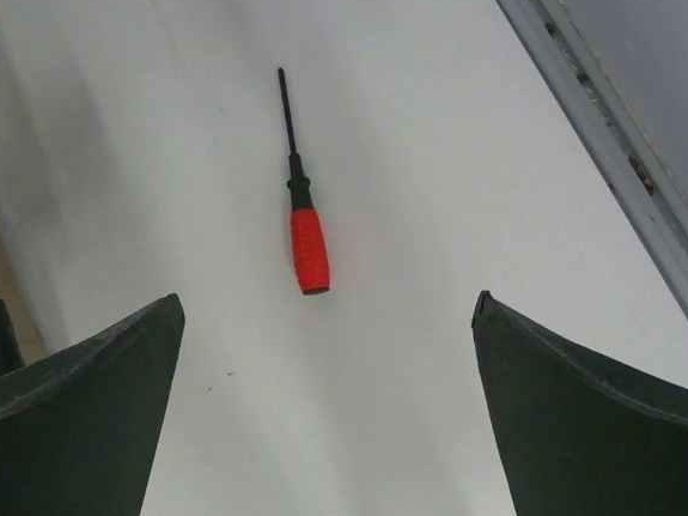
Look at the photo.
(1) Need depth of pixel x=121, y=389 from the camera.
Solution: roughly 10.6 centimeters
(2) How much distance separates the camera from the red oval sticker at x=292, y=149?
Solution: no red oval sticker in view
(3) What is the distance between the camera and pixel x=244, y=46?
Solution: roughly 38.9 centimeters
(4) Find a metal frame strip and give the pixel.
Solution: x=646, y=192
